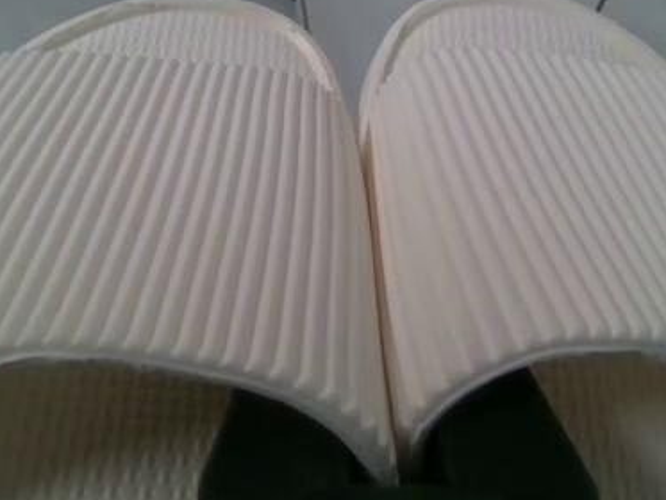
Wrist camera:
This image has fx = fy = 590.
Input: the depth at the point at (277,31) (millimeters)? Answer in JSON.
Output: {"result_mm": 164}
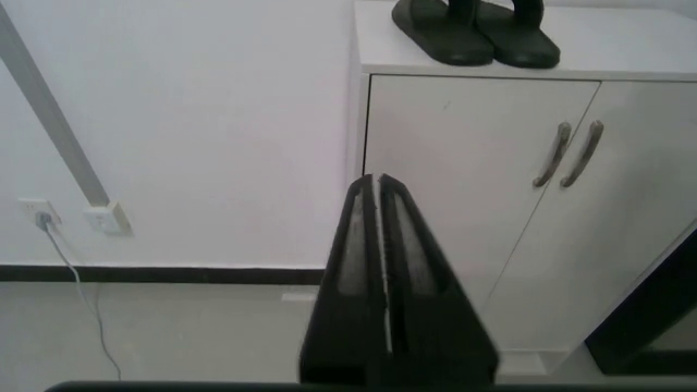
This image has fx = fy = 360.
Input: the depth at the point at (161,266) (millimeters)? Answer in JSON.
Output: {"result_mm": 1055}
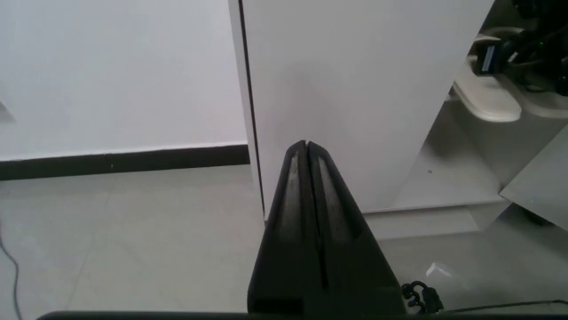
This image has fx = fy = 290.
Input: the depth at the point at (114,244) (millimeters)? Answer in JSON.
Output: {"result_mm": 699}
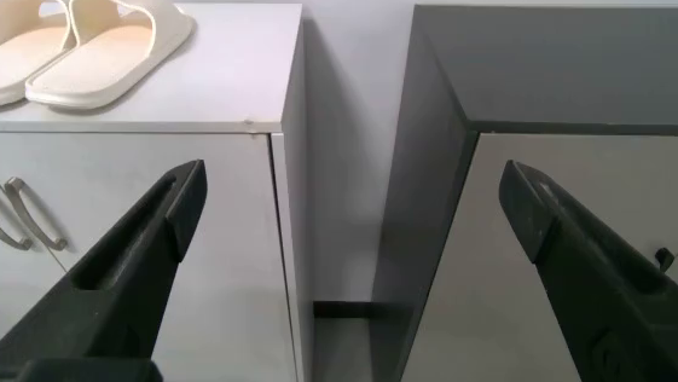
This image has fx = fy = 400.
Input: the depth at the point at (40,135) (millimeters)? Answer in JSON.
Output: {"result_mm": 371}
